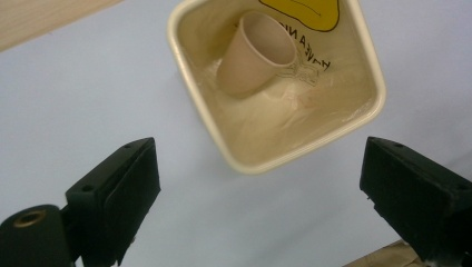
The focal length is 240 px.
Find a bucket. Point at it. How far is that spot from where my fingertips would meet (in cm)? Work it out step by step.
Where the fingertips would meet: pixel (256, 149), depth ≈ 11.4 cm
Bucket: pixel (245, 159), depth ≈ 22.1 cm
Forward = object depth − fingertip depth = 22.1 − 11.4 = 10.7 cm
Right of the fingertips ≈ -0.1 cm
Down from the fingertips ≈ 1.6 cm
Straight-line distance = √(forward² + right² + down²) = √(10.7² + (-0.1)² + 1.6²) = 10.8 cm
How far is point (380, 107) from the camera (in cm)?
20.5
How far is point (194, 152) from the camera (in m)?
0.348
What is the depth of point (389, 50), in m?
0.349
